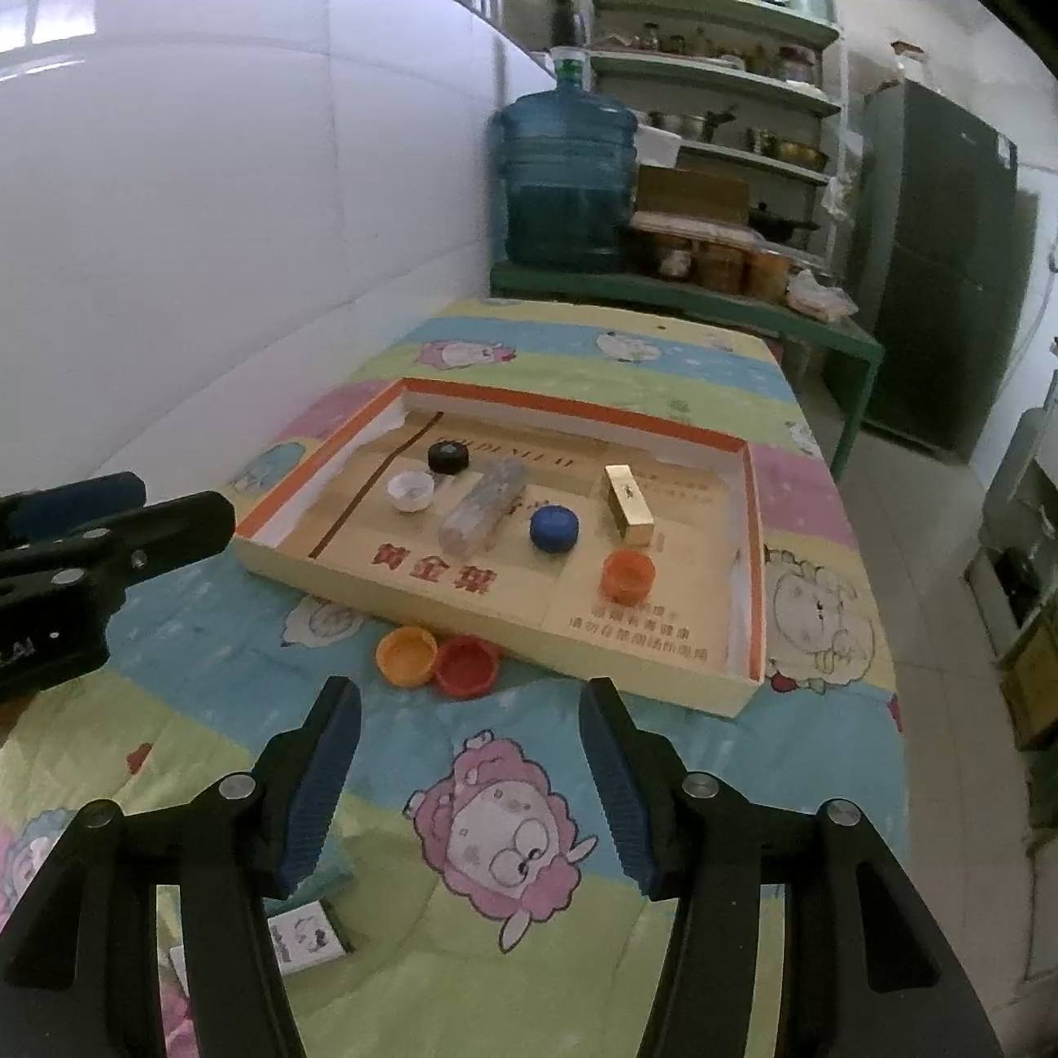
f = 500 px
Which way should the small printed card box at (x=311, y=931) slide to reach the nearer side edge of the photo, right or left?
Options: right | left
left
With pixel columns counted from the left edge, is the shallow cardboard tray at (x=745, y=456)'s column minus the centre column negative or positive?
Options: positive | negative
positive
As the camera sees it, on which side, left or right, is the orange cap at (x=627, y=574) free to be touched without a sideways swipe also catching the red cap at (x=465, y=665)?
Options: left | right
right
